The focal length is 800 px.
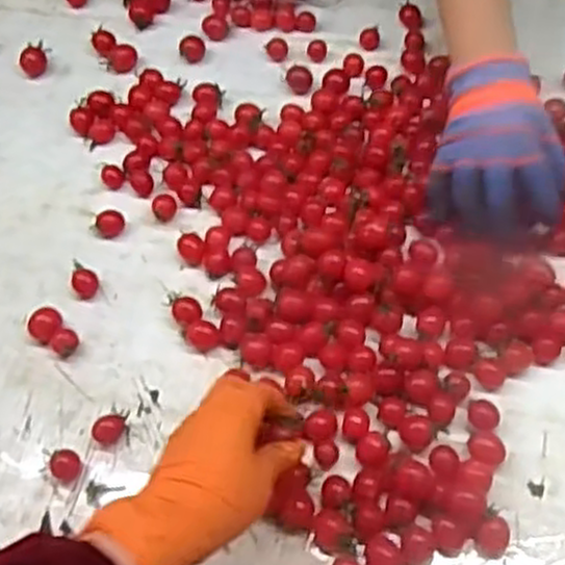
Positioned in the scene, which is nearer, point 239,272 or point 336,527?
point 336,527

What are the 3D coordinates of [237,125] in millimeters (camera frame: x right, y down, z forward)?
(-44, -156, 786)

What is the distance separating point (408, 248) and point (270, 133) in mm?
186

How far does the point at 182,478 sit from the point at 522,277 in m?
0.314

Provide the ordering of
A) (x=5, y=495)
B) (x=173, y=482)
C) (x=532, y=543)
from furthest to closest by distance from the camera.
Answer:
(x=5, y=495)
(x=532, y=543)
(x=173, y=482)

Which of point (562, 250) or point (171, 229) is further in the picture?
point (171, 229)

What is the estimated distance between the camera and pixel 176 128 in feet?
2.593

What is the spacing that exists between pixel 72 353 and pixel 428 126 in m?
0.390

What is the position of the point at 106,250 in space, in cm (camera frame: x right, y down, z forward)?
(-16.1, -3.0, 73.8)

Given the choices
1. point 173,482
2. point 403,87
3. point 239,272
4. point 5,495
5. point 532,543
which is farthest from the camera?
point 403,87

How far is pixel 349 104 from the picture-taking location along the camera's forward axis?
2.576 feet

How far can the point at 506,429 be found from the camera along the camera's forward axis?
0.603 metres

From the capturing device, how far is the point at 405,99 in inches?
30.95

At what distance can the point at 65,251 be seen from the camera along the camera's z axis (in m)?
0.746

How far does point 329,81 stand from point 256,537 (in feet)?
1.479

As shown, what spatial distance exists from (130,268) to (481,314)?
1.018ft

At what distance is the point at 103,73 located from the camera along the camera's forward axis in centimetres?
86.4

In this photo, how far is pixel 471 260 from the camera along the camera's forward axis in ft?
2.225

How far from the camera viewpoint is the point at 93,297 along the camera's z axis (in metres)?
0.711

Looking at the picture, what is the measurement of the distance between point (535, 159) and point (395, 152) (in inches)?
5.81

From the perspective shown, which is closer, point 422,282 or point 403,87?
point 422,282

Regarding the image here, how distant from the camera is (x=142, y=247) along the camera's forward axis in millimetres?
738

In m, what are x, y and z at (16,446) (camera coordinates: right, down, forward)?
(-0.208, 0.128, 0.645)
